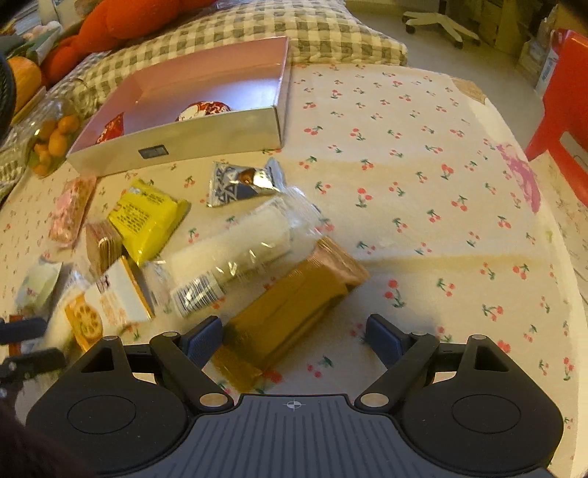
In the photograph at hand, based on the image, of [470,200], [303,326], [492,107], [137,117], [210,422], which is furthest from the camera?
[137,117]

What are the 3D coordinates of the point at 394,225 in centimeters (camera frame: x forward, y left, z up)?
(18.8, -7.1, 2.0)

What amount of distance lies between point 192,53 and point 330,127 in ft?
0.829

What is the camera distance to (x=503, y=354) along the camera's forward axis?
67 millimetres

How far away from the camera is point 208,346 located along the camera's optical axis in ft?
0.369

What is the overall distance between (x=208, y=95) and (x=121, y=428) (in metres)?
0.360

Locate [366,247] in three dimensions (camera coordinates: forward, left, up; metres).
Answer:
(0.181, -0.049, 0.004)

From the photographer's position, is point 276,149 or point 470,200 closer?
point 470,200

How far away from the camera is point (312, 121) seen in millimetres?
250

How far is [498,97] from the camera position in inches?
33.65

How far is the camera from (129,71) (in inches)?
12.38

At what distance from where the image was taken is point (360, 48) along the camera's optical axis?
305mm

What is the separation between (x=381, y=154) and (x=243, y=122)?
0.121m

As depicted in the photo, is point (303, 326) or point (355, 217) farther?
point (355, 217)

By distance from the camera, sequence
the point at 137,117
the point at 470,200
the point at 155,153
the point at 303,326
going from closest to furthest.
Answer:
the point at 303,326, the point at 470,200, the point at 155,153, the point at 137,117

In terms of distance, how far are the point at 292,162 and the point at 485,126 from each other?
0.779 ft

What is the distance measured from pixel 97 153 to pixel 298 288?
25.5 centimetres

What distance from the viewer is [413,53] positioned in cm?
103.9

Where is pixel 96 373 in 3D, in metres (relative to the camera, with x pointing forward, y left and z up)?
(0.056, 0.055, -0.033)

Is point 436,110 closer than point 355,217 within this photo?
No

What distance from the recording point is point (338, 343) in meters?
0.154

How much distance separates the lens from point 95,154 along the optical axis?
8.72 inches

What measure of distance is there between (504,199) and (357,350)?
0.614 feet
